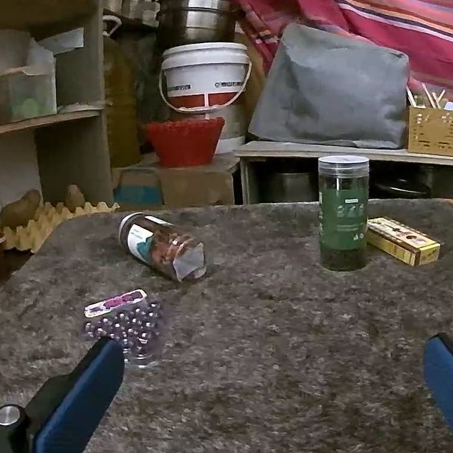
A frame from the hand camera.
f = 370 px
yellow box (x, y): (402, 240)
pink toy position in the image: Not in the image.
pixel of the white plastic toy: No white plastic toy visible.
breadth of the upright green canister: 55 mm.
